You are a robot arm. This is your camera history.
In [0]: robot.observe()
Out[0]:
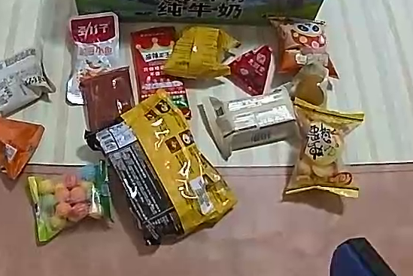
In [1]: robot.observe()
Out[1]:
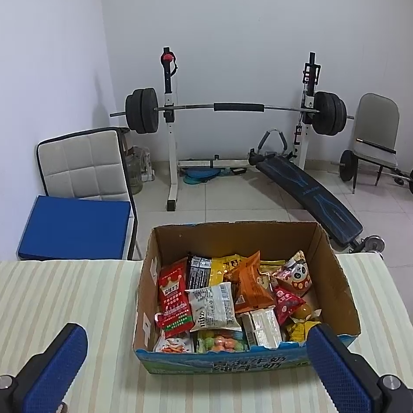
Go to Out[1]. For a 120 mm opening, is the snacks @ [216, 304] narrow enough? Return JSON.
{"result": true}

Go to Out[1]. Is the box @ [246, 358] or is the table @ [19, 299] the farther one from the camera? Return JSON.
{"result": "table"}

